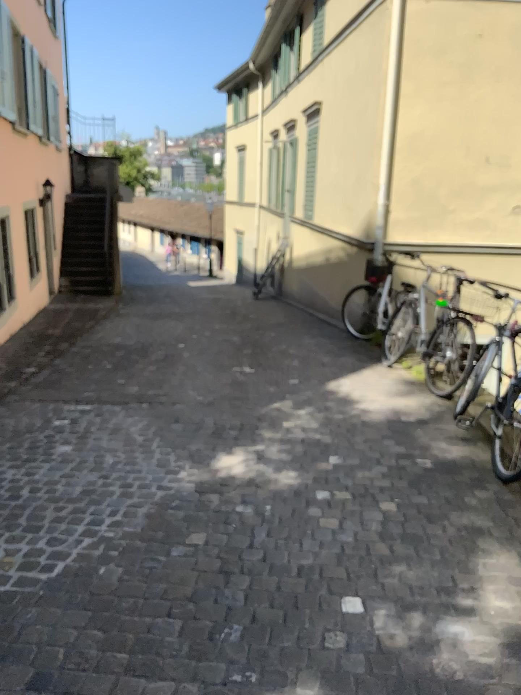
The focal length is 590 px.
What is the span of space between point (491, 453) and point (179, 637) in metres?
2.40

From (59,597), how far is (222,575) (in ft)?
2.07

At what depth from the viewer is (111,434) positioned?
4.02 metres

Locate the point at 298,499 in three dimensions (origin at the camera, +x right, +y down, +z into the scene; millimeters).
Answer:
(193, 805, 3066)

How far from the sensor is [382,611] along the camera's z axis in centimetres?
216

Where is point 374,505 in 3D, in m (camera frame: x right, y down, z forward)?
(0.58, 0.81, 3.00)

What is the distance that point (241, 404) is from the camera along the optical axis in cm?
475

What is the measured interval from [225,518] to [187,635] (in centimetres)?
85

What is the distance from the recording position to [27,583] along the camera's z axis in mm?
2326

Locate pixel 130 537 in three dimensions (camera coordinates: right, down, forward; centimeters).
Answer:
(-60, 88, 268)

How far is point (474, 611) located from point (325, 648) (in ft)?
2.01

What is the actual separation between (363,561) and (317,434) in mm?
1611

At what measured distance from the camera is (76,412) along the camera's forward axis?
14.7ft

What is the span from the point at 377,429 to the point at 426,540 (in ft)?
5.00

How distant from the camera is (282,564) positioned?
96.9 inches

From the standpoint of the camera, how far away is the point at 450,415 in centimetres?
440

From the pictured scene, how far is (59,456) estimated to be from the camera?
3.63 meters

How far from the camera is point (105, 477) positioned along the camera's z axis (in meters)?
3.32
